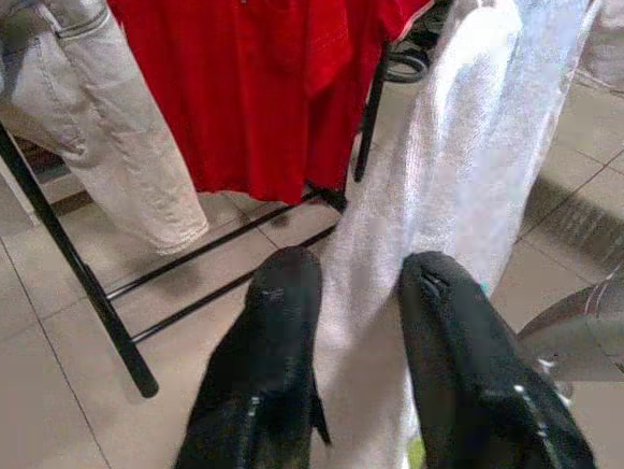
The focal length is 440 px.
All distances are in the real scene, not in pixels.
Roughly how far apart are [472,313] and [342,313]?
1.47 inches

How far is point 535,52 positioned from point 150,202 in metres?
0.610

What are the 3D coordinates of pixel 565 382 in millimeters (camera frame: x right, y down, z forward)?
(304, 177, 513)

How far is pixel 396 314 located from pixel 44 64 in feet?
1.912

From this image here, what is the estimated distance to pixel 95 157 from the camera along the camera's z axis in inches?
24.49

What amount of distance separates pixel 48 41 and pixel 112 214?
0.266 m

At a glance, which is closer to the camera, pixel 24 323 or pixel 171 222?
pixel 171 222

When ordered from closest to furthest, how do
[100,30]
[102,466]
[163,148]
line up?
[100,30]
[163,148]
[102,466]

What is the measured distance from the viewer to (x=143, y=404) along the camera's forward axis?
86.0 cm

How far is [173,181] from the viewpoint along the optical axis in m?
0.631

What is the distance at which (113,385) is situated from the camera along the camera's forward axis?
88.0 cm

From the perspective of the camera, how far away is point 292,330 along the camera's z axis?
69mm

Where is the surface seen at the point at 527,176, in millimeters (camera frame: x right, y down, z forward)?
(64, -17, 127)

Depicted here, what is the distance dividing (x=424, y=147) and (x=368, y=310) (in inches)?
1.48

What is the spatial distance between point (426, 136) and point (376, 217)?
0.066 feet

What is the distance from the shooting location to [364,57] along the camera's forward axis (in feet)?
2.694

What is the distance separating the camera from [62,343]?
0.935 meters

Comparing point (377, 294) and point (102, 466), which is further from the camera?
point (102, 466)

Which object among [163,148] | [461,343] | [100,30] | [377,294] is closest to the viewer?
[461,343]

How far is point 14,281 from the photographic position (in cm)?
103.8

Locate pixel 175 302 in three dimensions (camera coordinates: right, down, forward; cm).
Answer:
(-31.7, 15.9, 102.5)

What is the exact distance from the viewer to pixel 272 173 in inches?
35.16

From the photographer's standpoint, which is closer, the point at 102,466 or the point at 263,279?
the point at 263,279
